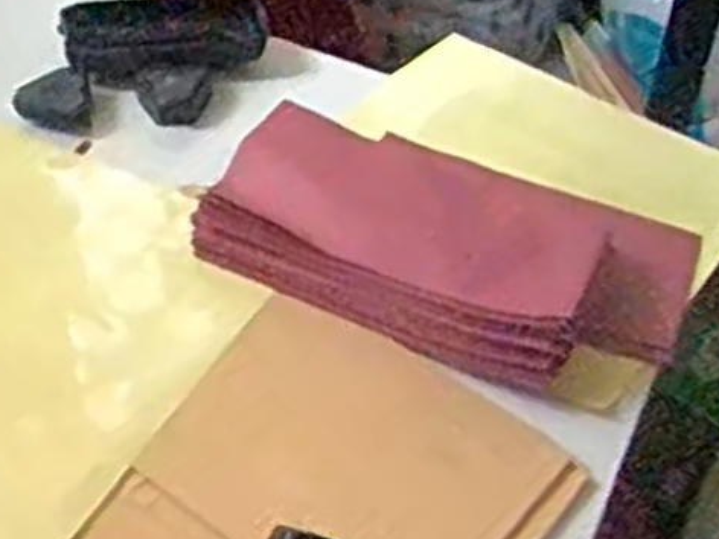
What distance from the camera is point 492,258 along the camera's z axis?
1.779 ft

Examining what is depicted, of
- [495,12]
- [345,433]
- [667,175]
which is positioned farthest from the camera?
[495,12]

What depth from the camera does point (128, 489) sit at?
1.528 ft

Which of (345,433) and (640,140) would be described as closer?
(345,433)

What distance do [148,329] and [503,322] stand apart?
160mm

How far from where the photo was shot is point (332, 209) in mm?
548

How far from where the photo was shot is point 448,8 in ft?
4.992

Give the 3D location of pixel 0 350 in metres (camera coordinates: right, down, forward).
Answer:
(-0.159, 0.036, 0.525)

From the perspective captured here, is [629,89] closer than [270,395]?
No

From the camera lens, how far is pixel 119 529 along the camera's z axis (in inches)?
17.87

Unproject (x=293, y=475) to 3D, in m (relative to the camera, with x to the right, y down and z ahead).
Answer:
(-0.027, 0.085, 0.479)

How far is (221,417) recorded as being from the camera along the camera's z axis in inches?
19.42

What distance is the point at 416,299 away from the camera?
0.514 metres

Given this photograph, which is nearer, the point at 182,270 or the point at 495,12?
the point at 182,270

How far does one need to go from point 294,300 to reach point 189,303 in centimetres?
4.9

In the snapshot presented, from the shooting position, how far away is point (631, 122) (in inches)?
26.59

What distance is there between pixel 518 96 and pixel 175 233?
0.237m

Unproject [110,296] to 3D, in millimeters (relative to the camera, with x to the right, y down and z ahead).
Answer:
(-116, 12, 547)

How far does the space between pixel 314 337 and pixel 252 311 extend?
32mm

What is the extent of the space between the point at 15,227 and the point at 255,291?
0.426ft

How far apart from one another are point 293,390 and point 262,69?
0.796 ft

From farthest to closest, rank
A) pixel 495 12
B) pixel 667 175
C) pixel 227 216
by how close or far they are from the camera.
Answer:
pixel 495 12 > pixel 667 175 > pixel 227 216

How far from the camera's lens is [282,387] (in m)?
0.507
